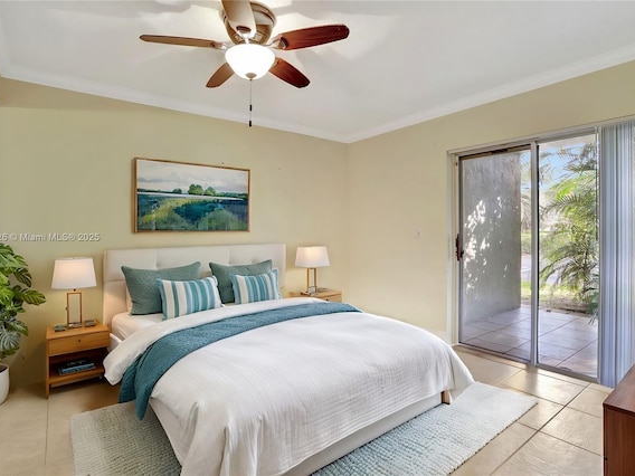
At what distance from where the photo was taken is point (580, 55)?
2790 millimetres

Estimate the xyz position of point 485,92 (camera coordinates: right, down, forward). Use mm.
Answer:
(1610, -1397, 3491)

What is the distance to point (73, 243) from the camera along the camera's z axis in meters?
3.17

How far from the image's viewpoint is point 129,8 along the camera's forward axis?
7.00 feet

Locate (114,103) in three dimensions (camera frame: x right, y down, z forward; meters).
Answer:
(-1.88, -1.25, 3.34)

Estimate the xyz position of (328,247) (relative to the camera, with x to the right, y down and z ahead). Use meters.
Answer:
(0.14, 0.13, 4.95)

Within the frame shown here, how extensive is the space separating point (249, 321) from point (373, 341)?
907 millimetres

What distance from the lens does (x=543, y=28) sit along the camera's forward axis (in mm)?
2410

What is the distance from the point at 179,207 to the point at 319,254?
1.65 metres

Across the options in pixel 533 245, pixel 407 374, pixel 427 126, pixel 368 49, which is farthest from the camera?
pixel 427 126

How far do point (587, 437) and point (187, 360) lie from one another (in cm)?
244

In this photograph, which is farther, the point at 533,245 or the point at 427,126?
the point at 427,126

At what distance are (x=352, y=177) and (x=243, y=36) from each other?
10.4 feet

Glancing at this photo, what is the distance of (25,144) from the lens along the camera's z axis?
2959 millimetres

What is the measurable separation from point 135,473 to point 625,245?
359 centimetres

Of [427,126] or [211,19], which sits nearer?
[211,19]

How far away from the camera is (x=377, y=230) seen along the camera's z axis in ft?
15.5

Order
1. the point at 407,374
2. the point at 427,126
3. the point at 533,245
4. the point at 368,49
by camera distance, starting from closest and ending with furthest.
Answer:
the point at 407,374, the point at 368,49, the point at 533,245, the point at 427,126

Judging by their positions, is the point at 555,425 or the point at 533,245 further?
the point at 533,245

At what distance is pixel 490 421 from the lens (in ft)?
7.86

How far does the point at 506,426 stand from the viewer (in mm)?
2354

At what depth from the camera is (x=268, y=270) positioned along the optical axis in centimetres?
384

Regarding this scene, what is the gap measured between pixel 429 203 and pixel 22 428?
3.97m
